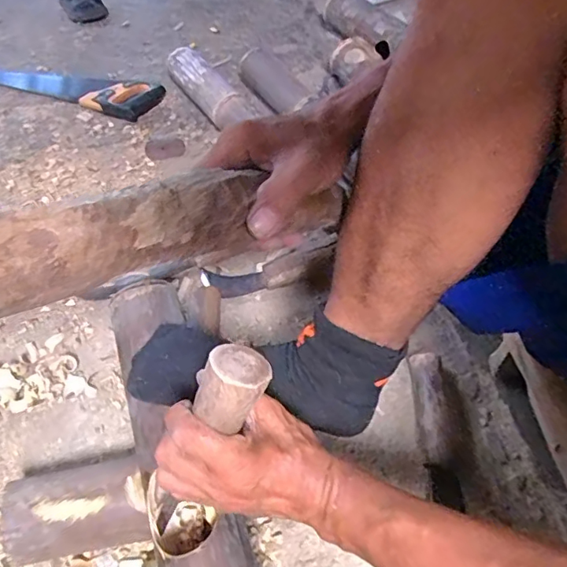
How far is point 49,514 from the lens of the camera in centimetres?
45.3

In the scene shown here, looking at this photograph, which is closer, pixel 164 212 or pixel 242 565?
pixel 164 212

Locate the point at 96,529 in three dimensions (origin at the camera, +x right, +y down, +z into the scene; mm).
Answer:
(-178, 231, 464)

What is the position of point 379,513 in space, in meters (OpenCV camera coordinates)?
(0.059, 0.149, 0.352)

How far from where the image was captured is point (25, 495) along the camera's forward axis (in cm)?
45.9

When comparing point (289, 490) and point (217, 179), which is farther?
point (289, 490)

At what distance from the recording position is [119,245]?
0.239 metres

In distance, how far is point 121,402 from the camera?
1.933ft

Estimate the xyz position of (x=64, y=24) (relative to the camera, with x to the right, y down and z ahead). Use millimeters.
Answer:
(-547, -646, 1160)

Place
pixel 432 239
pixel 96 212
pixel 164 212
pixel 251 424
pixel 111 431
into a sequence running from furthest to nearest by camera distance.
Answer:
pixel 111 431, pixel 251 424, pixel 432 239, pixel 164 212, pixel 96 212

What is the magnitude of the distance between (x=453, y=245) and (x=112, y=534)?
39.7 centimetres

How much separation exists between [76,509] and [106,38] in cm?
105.8

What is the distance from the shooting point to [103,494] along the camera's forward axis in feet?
1.540

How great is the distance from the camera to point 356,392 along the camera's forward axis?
0.466 m

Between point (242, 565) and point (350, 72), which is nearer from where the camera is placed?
point (242, 565)

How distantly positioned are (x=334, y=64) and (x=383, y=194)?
0.715m

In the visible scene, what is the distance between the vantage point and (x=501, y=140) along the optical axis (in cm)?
28.7

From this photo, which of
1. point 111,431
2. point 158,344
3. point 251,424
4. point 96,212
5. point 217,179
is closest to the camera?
point 96,212

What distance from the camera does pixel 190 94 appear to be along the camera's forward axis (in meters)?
0.959

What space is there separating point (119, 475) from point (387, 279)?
0.320 metres

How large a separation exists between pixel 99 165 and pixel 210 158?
0.613 metres

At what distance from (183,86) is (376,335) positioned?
0.744 meters

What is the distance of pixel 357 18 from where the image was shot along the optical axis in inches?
41.34
